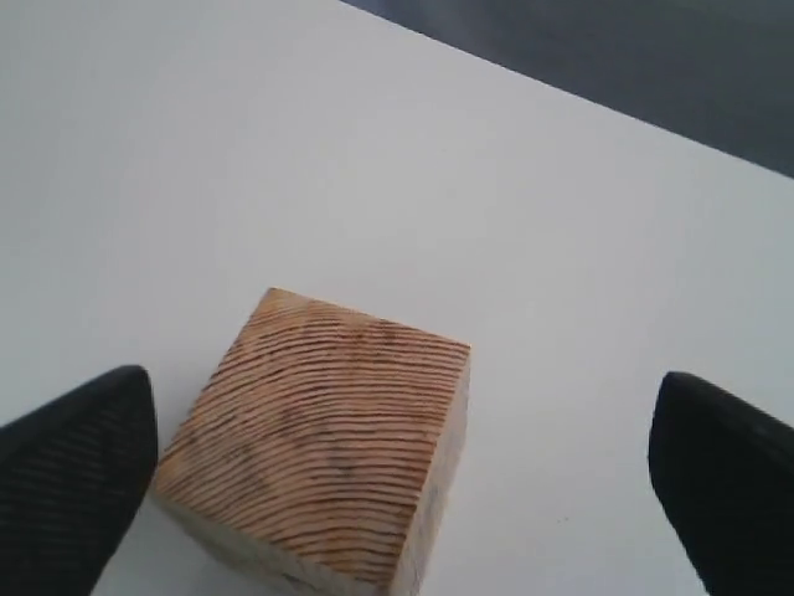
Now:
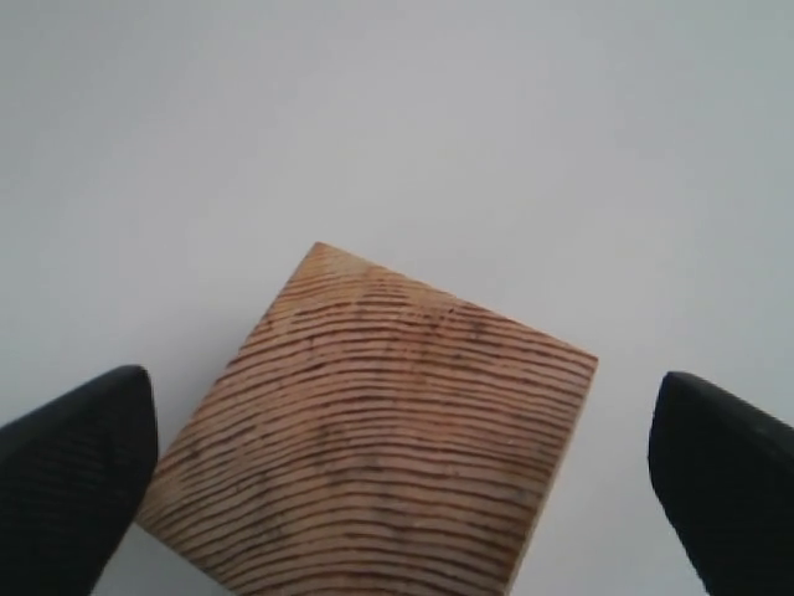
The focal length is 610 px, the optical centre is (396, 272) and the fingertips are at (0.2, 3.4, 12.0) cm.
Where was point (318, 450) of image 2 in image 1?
[284, 426]
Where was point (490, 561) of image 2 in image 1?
[408, 479]
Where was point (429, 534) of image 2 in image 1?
[367, 468]
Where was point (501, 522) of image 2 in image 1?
[414, 453]
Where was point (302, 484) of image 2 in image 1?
[275, 450]
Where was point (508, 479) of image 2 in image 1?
[416, 427]
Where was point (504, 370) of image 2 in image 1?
[409, 360]
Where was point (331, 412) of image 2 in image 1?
[292, 400]
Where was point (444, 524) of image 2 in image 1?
[377, 461]
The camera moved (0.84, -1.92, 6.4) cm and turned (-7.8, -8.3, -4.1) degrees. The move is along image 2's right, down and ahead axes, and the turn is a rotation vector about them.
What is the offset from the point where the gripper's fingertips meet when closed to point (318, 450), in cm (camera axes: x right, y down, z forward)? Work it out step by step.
In image 1: (284, 426)
Lens distortion: small
Corrected for the turn = (284, 426) rotated by (7.8, 8.3, 4.1) degrees = (368, 333)
Disparity in y = 333 - 450 = -117 px
Pixels from centre = 333 - 272 = 61 px
Depth = (focal length * move down - pixels from centre * move ahead) / disparity = (610 * (-1.92) - 61 * 6.4) / (-117) = (-1171.2 - 390.4) / (-117) = -1561.6 / (-117) = 13.3 cm
Right of the camera = (x - centre x) * depth / focal length = (318 - 396) * 13.3 / 610 = -1.7 cm
Down from the camera = (y - centre y) * depth / focal length = (450 - 272) * 13.3 / 610 = 3.9 cm
Offset = (right, down, depth) - fingertips = (-1.7, 3.9, 13.3) - (0.2, 3.4, 12.0) = (-1.9, 0.5, 1.3) cm
Would the fingertips close on that exact spot? maybe
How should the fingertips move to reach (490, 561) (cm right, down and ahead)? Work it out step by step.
In image 1: (408, 479)
Lens distortion: small
Corrected for the turn = (408, 479) rotated by (7.8, 8.3, 4.1) degrees = (484, 395)
Disparity in y = 395 - 561 = -166 px
Pixels from centre = 395 - 272 = 123 px
Depth = (focal length * move down - pixels from centre * move ahead) / disparity = (610 * (-1.92) - 123 * 6.4) / (-166) = (-1171.2 - 787.2) / (-166) = -1958.4 / (-166) = 11.8 cm
Right of the camera = (x - centre x) * depth / focal length = (490 - 396) * 11.8 / 610 = 1.8 cm
Down from the camera = (y - centre y) * depth / focal length = (561 - 272) * 11.8 / 610 = 5.6 cm
Offset = (right, down, depth) - fingertips = (1.8, 5.6, 11.8) - (0.2, 3.4, 12.0) = (1.6, 2.2, -0.2) cm
Would the fingertips close on that exact spot? no
